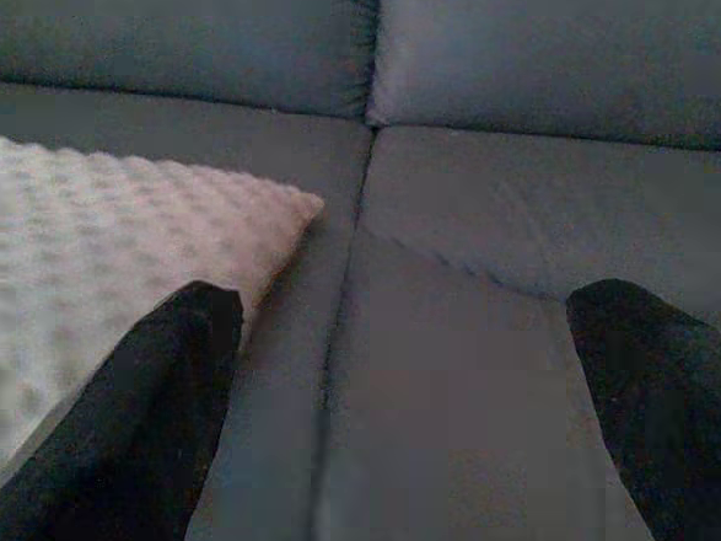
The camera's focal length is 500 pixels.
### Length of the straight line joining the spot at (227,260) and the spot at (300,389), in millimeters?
I'd say 77 mm.

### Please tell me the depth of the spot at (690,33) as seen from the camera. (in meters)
Its depth is about 0.549 m.

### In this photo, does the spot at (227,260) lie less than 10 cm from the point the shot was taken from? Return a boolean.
False

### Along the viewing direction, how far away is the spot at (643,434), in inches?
It's 3.0 in away.

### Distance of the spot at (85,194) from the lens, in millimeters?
About 292 mm.

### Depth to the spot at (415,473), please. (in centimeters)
Maybe 23.1 cm.

